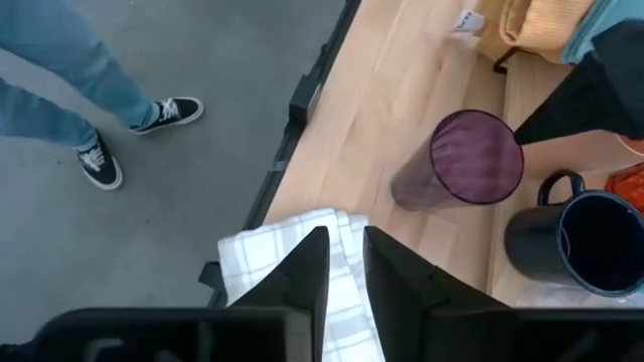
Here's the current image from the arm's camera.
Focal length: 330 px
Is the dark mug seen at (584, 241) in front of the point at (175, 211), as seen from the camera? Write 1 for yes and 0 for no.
1
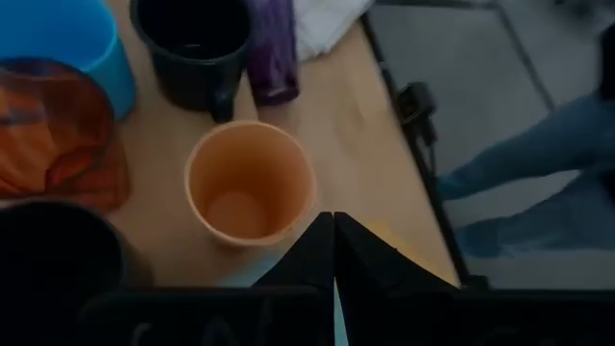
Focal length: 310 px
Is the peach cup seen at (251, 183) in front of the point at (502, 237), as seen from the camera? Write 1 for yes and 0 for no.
1
